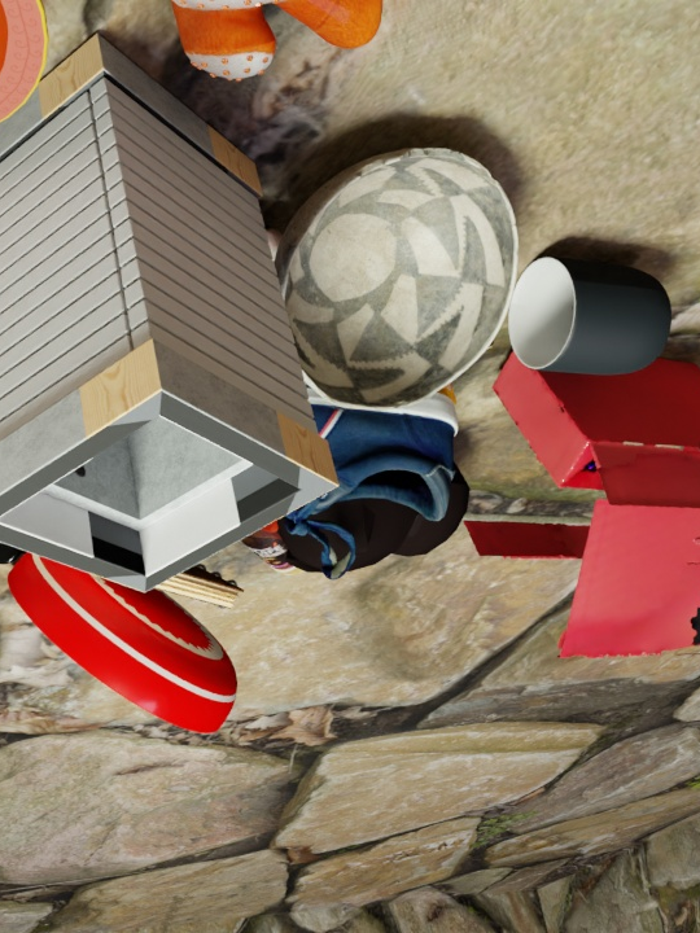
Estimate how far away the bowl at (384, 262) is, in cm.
80.0
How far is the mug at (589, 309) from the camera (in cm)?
92.5
